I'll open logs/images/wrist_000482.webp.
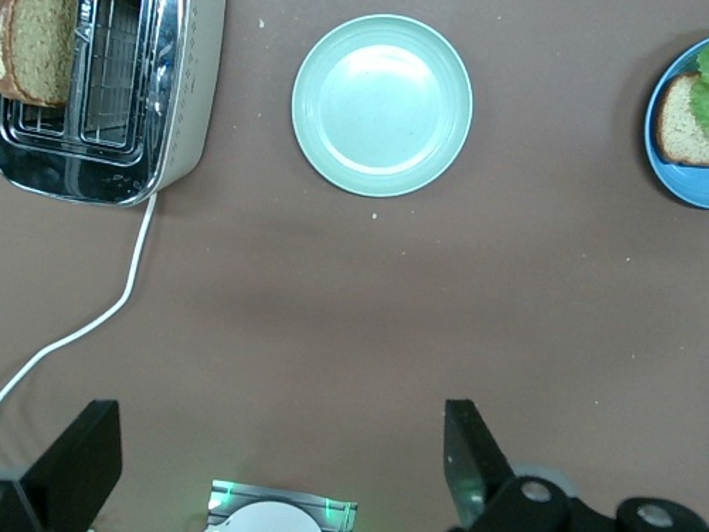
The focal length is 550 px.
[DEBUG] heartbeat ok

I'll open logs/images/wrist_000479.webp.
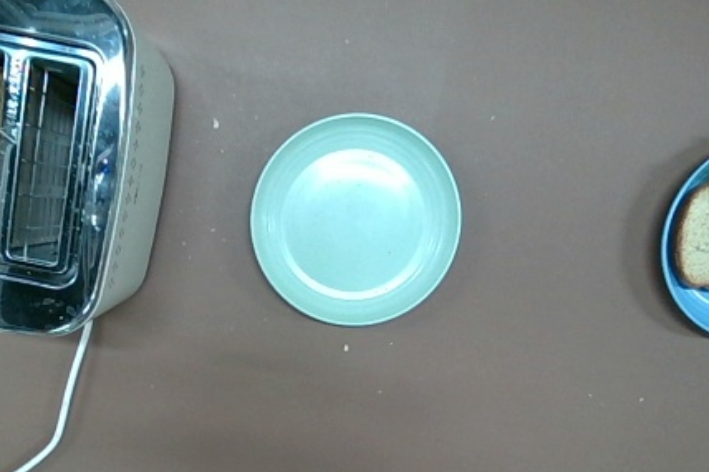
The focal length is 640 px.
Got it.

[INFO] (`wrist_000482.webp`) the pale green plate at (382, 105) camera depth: 61.6 centimetres
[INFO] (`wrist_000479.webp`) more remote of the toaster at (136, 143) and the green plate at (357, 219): the green plate
